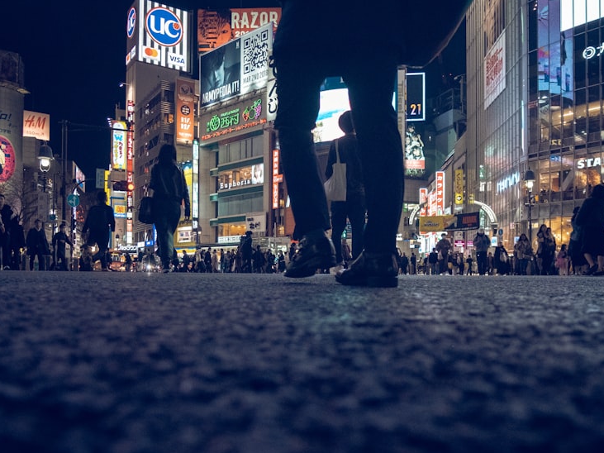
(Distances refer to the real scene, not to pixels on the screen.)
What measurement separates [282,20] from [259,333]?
1.85 metres

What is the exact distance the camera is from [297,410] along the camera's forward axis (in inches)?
13.4

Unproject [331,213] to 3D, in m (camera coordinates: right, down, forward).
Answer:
(0.33, -0.14, 6.55)

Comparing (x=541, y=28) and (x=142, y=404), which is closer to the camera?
(x=142, y=404)

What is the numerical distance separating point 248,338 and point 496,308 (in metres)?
0.66

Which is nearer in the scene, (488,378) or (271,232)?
(488,378)

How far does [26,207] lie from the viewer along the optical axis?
41463mm

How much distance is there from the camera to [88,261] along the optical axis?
1660 cm

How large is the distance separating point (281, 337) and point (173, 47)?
272 feet

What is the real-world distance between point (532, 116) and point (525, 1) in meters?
7.24

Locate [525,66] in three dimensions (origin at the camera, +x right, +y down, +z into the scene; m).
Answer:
(13.07, -9.37, 34.52)

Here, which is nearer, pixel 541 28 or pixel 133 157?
pixel 541 28

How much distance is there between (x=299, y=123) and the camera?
238cm

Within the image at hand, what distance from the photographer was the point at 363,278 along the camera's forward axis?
7.38ft

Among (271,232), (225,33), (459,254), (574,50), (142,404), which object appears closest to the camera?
(142,404)

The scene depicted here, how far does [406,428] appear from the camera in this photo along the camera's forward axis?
305 mm

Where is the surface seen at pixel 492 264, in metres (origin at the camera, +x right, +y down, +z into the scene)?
(7.46, 1.48, 23.02)

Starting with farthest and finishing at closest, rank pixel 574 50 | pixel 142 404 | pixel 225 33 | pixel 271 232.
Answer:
pixel 225 33 → pixel 271 232 → pixel 574 50 → pixel 142 404

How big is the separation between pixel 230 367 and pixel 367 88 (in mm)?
1915

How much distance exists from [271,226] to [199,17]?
3434cm

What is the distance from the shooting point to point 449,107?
7114 centimetres

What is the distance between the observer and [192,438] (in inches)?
11.4

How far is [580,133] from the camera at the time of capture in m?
31.3
